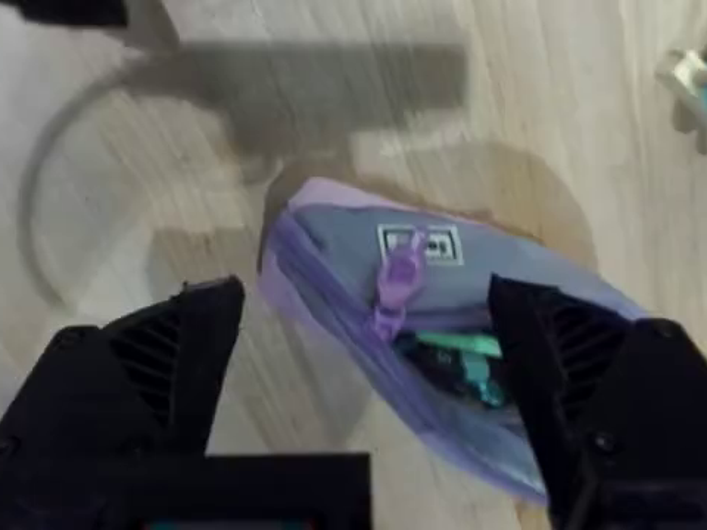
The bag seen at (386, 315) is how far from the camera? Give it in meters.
roughly 0.217 m
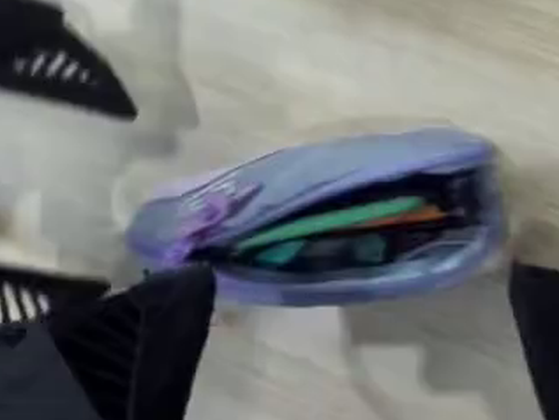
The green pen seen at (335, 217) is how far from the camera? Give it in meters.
roughly 0.357 m
